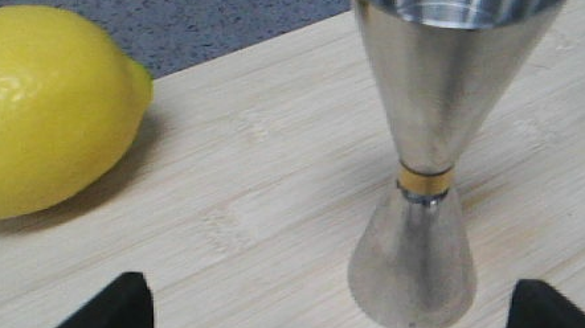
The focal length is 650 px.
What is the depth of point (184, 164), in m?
0.246
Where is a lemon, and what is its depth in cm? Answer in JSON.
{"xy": [29, 102], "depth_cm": 19.5}
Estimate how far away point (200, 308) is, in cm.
20.3
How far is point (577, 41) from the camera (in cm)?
29.6
